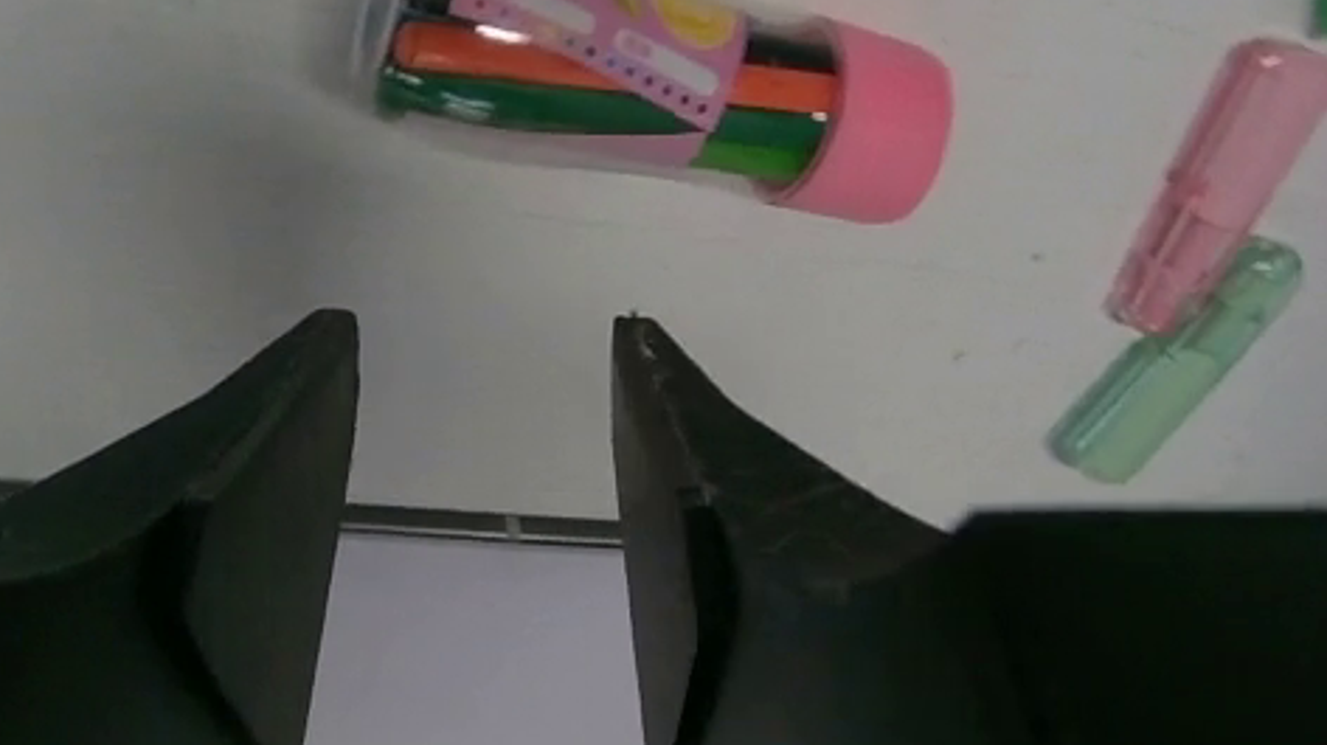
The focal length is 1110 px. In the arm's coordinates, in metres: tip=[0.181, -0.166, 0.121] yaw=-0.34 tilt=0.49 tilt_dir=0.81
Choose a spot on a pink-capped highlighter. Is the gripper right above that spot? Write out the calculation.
Pink-capped highlighter: at (1274, 88)
Where the gripper would land: (393, 80)
Gap right in the image ≈ 0.218 m
Gap up in the image ≈ -0.011 m
Image right, in the arm's axes = (cos(yaw), sin(yaw)) = (cos(-0.34), sin(-0.34)) = (0.943, -0.333)
Image up, in the arm's axes = (-sin(yaw), cos(yaw)) = (0.333, 0.943)
Move = gap right × image right + gap up × image up = 0.218 × (0.943, -0.333) + (-0.011) × (0.333, 0.943) = (0.202, -0.083) m
New position = tip + move = (0.181, -0.166) + (0.202, -0.083) = (0.383, -0.249) m
Length of the move = √(0.202² + (-0.083)²) = 0.218 m
Lined up (within 0.02 m)? 0.218 ≥ 0.02, so no
